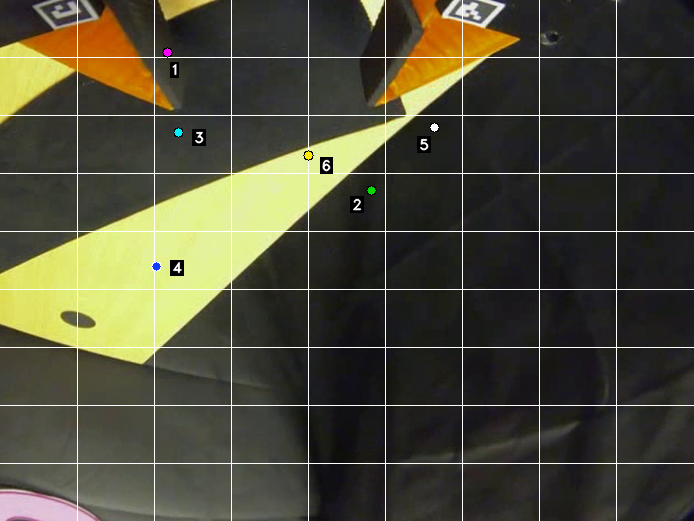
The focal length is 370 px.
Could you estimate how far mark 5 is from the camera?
About 61.3 centimeters.
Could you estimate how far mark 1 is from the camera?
About 9.3 centimeters.
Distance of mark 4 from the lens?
About 30.0 centimeters.
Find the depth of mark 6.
About 23.2 centimeters.
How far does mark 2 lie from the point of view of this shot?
About 72.5 centimeters.
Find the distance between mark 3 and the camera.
About 18.9 centimeters.
